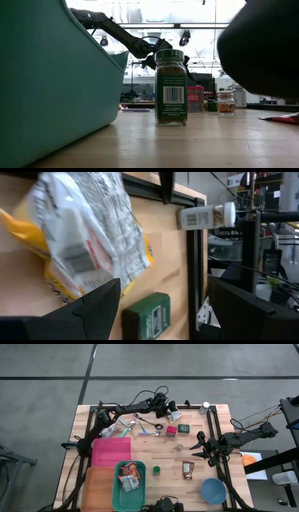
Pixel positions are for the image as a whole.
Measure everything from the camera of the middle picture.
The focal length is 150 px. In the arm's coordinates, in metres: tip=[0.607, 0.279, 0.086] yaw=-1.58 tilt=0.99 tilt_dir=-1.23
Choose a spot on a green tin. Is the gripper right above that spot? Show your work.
Green tin: pixel (149, 316)
Going straight down, the gripper lands at: (116, 276)
Gap right in the picture ≈ 0.072 m
Gap up in the picture ≈ -0.068 m
Picture right, in the arm's axes = (cos(yaw), sin(yaw)) = (cos(-1.58), sin(-1.58)) = (-0.009, -1.000)
Picture up, in the arm's axes = (-sin(yaw), cos(yaw)) = (1.000, -0.009)
Move = gap right × picture right + gap up × picture up = 0.072 × (-0.009, -1.000) + (-0.068) × (1.000, -0.009) = (-0.069, -0.071) m
New position = tip + move = (0.607, 0.279) + (-0.069, -0.071) = (0.538, 0.208) m
Distance to move = √((-0.069)² + (-0.071)²) = 0.099 m
Lined up (within 0.02 m)? 0.099 ≥ 0.02, so no
